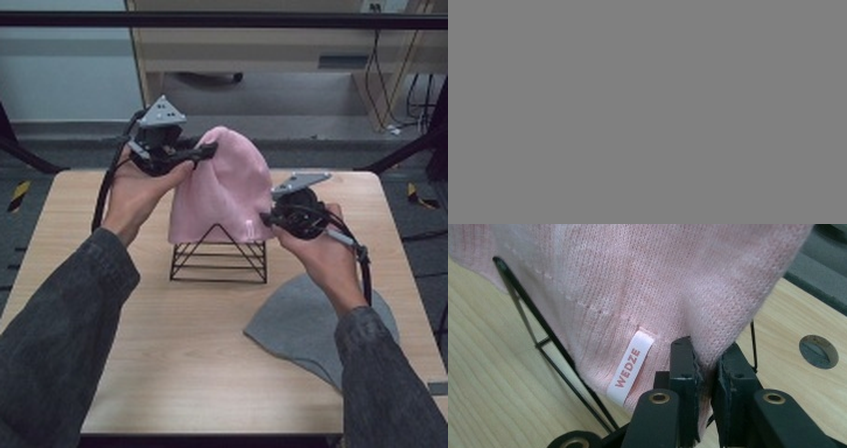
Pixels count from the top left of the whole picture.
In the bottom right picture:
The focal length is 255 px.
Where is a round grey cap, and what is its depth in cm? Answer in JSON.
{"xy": [818, 349], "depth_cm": 32.5}
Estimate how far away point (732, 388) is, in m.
0.077
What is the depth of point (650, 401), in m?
0.069
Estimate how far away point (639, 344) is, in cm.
14.3
